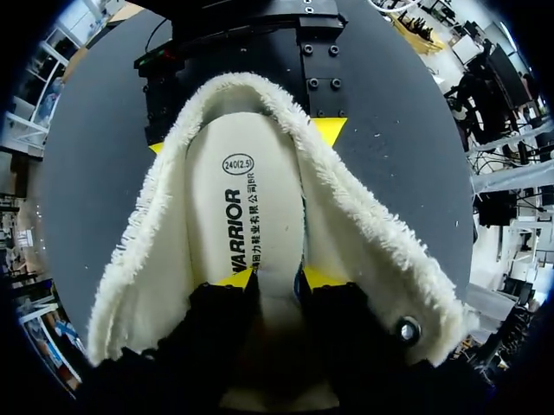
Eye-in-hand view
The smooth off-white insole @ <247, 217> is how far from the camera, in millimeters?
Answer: The smooth off-white insole @ <247, 217> sits about 99 millimeters away.
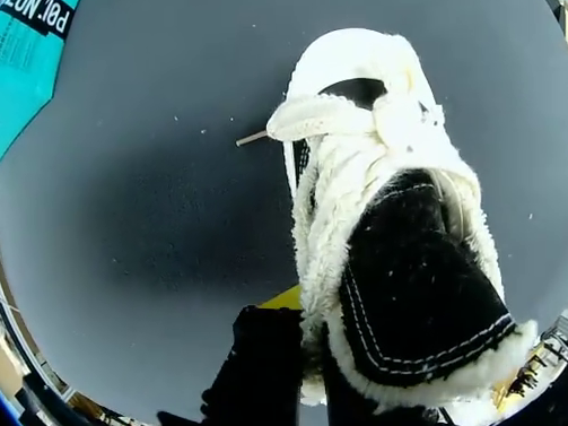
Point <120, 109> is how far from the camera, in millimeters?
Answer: Point <120, 109> sits about 151 millimeters away.
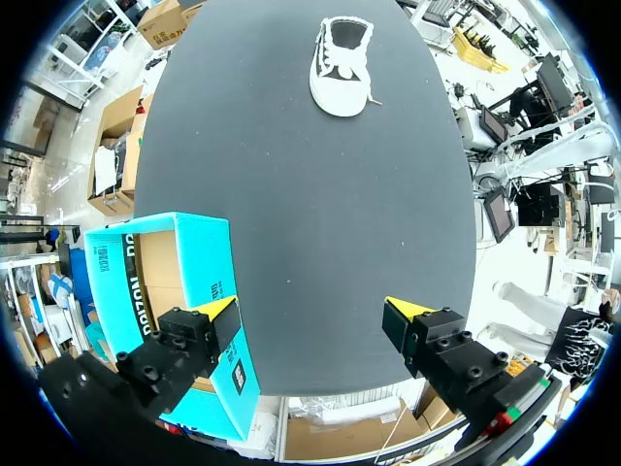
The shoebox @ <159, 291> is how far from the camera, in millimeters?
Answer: The shoebox @ <159, 291> sits about 300 millimeters away.
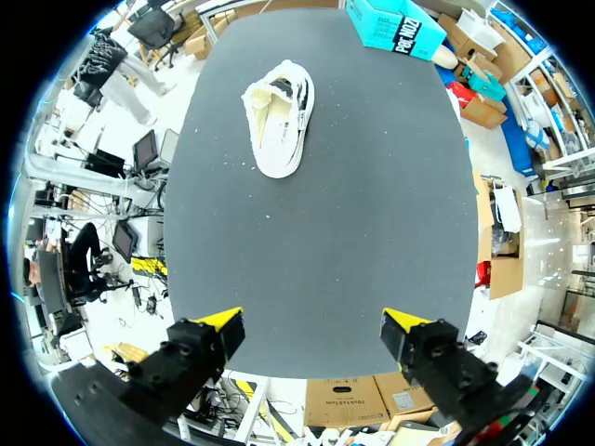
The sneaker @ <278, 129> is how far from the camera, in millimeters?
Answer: The sneaker @ <278, 129> sits about 308 millimeters away.
